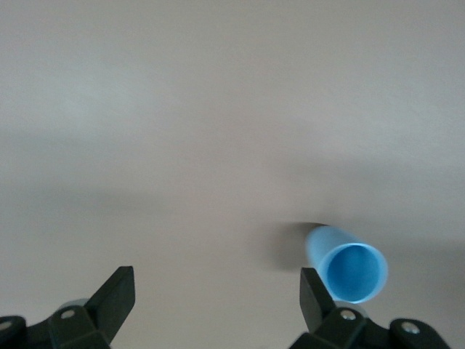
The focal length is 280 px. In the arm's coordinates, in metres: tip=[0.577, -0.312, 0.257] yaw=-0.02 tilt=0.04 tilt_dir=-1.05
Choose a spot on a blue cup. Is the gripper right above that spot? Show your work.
Blue cup: at (351, 267)
Where the gripper would land: (224, 199)
Offset right in the image: about 0.174 m
Offset up in the image: about -0.091 m
Image right, in the arm's axes = (cos(yaw), sin(yaw)) = (cos(-0.02), sin(-0.02)) = (1.000, -0.020)
Image up, in the arm's axes = (-sin(yaw), cos(yaw)) = (0.020, 1.000)
Move = offset right * image right + offset up * image up = 0.174 * (1.000, -0.020) + (-0.091) * (0.020, 1.000) = (0.172, -0.094) m
Goal = tip + move = (0.577, -0.312) + (0.172, -0.094) = (0.749, -0.406) m
Length of the move = sqrt(0.172^2 + (-0.094)^2) = 0.196 m
Lined up (within 0.02 m)? 0.196 >= 0.02, so no
